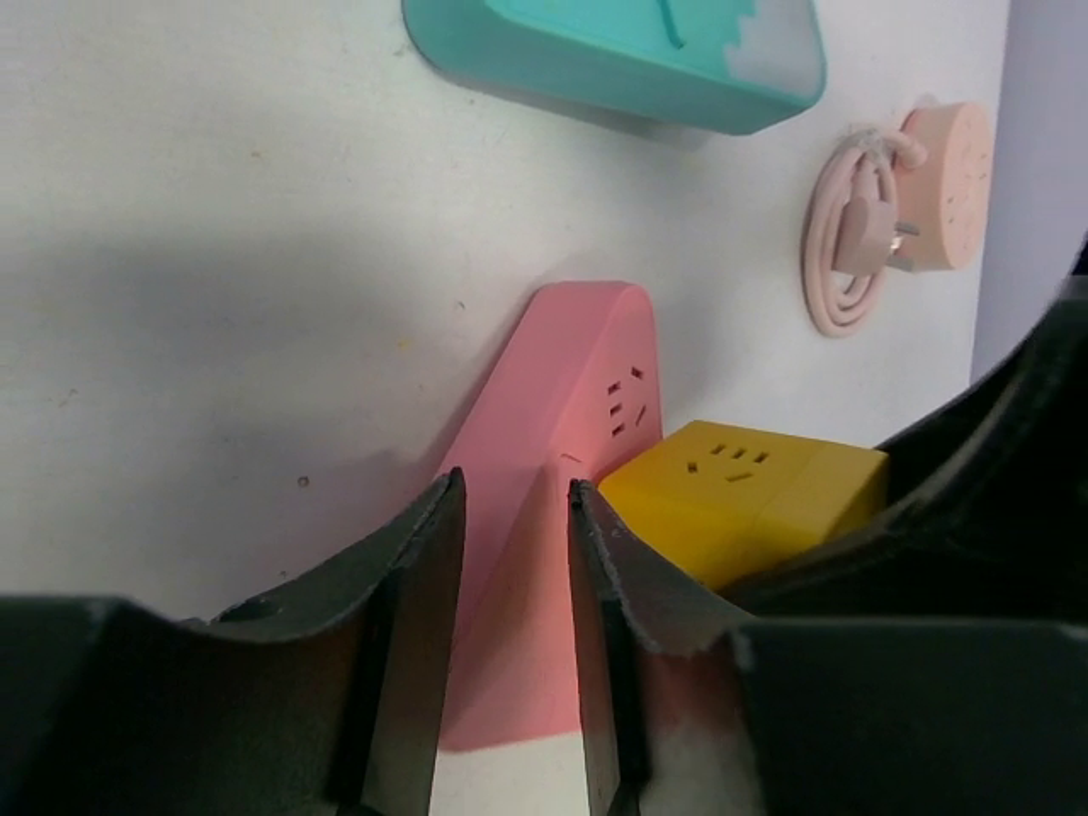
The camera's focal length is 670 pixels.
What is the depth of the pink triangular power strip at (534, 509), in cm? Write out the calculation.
Actual size ≈ 12.5 cm
Opposite edges: (467, 749), (598, 283)
Size in pixels = √((598 - 467)² + (749 - 283)²) = 484 px
Depth = focal length × actual size / size in pixels = 670 × 12.5 / 484 = 17.3 cm
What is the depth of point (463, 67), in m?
0.168
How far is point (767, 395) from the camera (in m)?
0.323
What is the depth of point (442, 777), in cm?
20.7
